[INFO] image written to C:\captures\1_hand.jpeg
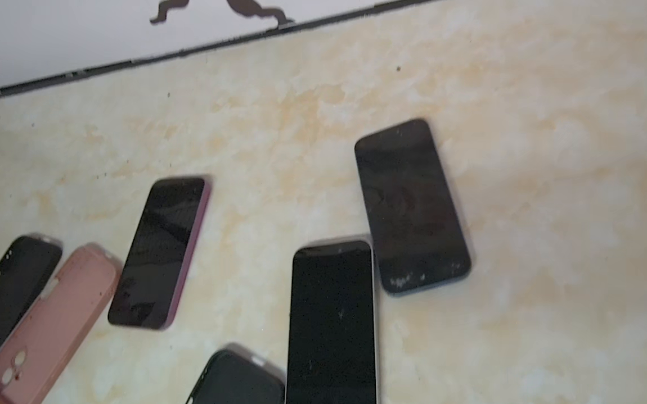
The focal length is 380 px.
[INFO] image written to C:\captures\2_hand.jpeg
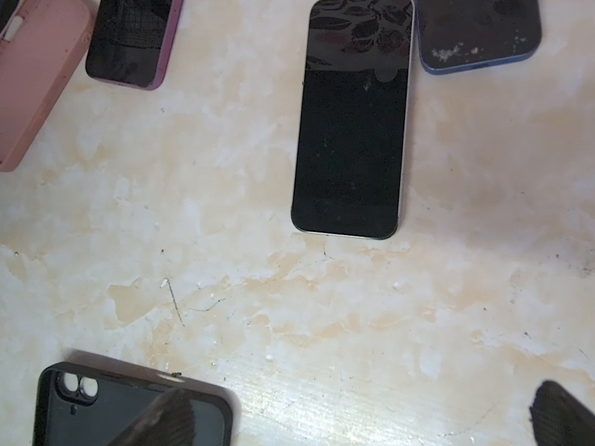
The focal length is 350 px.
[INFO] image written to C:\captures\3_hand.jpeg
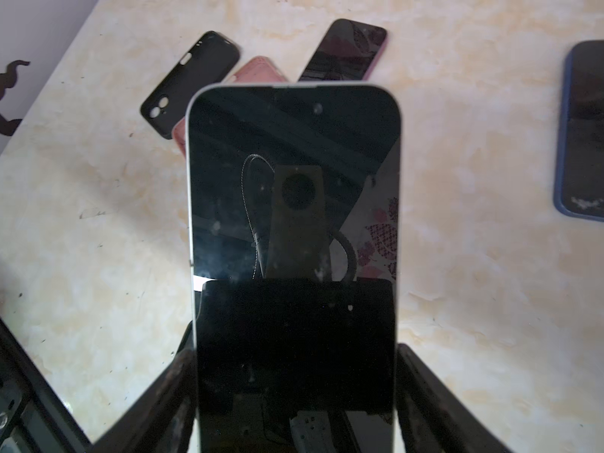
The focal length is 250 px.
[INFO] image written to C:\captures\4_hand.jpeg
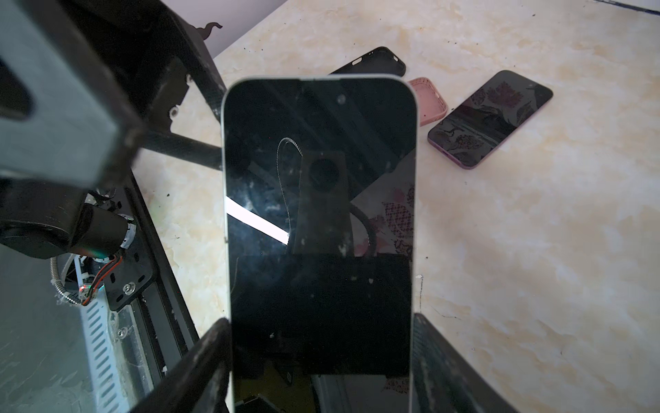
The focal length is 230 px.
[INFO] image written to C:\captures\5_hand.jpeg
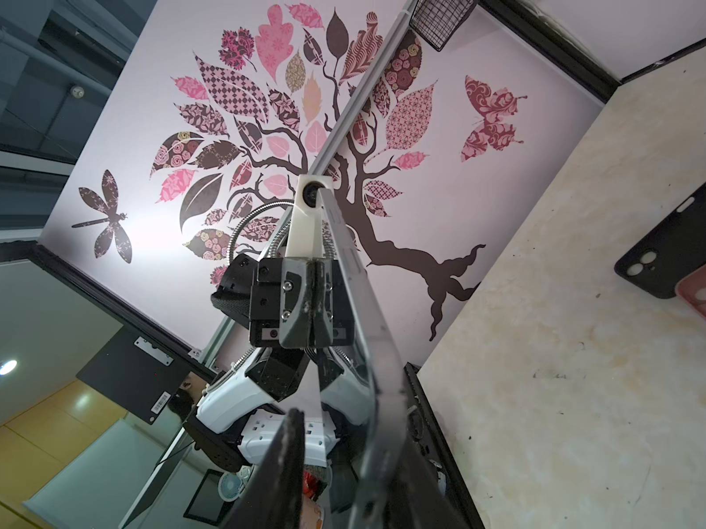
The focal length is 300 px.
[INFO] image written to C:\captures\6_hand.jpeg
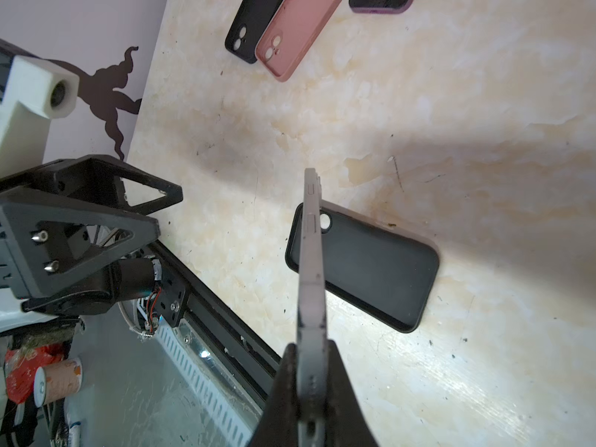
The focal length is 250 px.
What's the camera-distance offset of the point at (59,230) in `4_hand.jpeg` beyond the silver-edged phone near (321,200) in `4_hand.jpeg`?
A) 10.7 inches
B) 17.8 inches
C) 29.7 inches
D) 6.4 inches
D)

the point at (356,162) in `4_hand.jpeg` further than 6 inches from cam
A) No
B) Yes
A)

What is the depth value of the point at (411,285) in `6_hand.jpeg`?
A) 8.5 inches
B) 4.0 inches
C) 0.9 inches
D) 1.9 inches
A)

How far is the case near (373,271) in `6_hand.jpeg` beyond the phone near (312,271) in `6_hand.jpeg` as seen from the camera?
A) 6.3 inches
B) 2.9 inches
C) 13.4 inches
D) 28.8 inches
A)

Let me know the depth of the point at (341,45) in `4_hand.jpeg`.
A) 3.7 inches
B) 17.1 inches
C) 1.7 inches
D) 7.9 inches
B)

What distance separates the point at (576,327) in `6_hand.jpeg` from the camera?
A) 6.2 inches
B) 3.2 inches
A)

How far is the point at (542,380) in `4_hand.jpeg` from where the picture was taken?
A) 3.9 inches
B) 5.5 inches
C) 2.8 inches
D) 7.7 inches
D)

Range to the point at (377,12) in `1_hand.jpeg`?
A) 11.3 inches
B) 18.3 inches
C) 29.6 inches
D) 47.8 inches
B)

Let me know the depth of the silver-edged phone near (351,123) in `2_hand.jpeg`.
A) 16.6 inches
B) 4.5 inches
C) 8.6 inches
C)

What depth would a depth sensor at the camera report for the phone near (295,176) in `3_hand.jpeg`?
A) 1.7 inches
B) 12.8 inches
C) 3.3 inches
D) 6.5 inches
C)

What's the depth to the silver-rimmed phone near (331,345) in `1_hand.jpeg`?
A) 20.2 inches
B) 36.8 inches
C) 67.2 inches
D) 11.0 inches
D)

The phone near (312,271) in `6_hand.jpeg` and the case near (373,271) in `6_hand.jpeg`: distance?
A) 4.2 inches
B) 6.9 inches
B)

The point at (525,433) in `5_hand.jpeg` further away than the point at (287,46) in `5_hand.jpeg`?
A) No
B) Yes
A)

